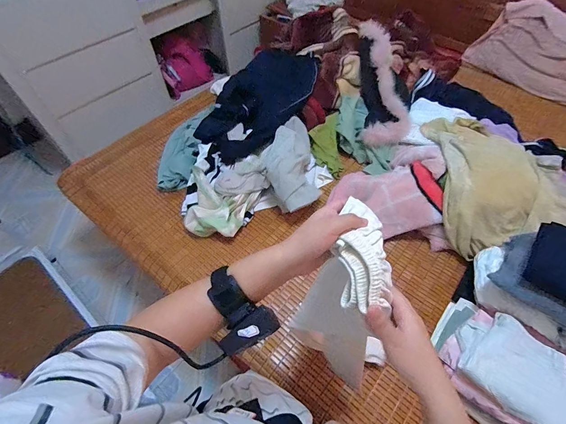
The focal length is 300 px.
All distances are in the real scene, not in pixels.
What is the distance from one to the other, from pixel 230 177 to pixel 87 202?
56.8 centimetres

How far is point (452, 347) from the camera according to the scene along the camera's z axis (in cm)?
77.3

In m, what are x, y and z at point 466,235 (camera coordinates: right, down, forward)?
(0.585, 0.074, 0.967)

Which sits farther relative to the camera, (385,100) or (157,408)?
(385,100)

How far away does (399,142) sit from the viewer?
120.4 cm

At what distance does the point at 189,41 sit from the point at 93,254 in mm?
1618

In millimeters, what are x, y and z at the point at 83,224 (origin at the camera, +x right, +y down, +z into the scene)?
(-1072, 66, 1625)

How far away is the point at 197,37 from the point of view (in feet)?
7.285

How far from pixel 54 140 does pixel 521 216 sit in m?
2.256

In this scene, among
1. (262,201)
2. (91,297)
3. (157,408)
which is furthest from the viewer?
(91,297)

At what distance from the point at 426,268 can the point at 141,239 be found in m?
0.972

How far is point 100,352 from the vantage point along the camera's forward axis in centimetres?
27.4

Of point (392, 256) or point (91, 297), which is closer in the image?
point (392, 256)

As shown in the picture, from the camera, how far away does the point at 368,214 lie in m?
0.389

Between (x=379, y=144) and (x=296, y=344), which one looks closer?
(x=296, y=344)

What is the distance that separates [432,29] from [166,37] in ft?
5.469

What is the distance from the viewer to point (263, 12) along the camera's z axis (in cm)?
233.4

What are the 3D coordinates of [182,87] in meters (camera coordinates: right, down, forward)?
(-0.789, -0.972, 2.373)

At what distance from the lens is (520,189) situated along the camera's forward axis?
954 millimetres

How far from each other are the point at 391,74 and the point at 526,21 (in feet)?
2.859

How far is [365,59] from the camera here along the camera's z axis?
4.359 ft

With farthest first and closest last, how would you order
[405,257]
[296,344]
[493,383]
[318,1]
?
[318,1] > [405,257] > [296,344] > [493,383]

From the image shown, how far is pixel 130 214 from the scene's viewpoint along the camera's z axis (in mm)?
1131
